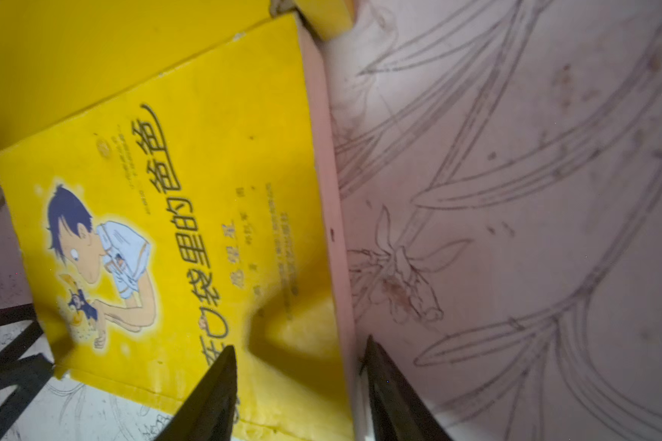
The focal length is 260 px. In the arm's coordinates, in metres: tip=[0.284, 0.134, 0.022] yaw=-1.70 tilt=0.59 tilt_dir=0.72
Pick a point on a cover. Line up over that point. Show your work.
Cover: at (180, 229)
Where the gripper would land: (297, 360)
Offset right in the picture ≈ -0.053 m
Offset up in the picture ≈ 0.043 m
Picture right, in the arm's axes = (cos(yaw), sin(yaw)) = (cos(-1.70), sin(-1.70)) = (-0.129, -0.992)
Picture up, in the arm's axes = (-sin(yaw), cos(yaw)) = (0.992, -0.129)
Move = offset right * picture right + offset up * picture up = -0.053 * (-0.129, -0.992) + 0.043 * (0.992, -0.129) = (0.049, 0.047) m
Target = tip + move = (0.284, 0.134) + (0.049, 0.047) = (0.333, 0.181) m
Length of the move = sqrt(0.049^2 + 0.047^2) = 0.068 m
Already lined up (within 0.02 m)? 0.068 >= 0.02, so no
